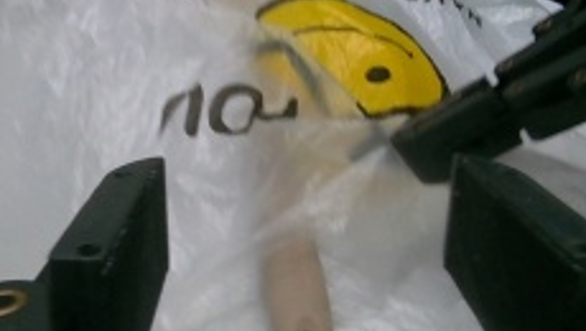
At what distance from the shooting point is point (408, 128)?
0.220m

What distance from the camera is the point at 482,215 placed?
0.301 feet

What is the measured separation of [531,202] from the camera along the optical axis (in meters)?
0.086

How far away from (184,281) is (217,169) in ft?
0.188

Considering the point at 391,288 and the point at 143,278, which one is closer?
the point at 143,278

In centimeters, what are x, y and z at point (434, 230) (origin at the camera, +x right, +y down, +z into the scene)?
(6.2, 2.9, 25.1)

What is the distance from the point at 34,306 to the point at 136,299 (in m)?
0.021

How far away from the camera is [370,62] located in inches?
10.81

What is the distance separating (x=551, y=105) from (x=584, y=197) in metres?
0.104

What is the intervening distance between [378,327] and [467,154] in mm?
73

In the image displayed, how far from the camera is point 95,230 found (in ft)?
0.243

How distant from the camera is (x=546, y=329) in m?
0.076

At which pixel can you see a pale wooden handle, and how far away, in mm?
(296, 311), 205 mm

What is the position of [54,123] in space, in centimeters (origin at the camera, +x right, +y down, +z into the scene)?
(-12.2, -2.1, 27.4)

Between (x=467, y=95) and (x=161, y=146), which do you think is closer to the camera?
(x=467, y=95)

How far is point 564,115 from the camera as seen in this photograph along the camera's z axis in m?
0.192

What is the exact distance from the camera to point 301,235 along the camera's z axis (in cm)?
23.7

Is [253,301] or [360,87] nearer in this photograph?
[253,301]
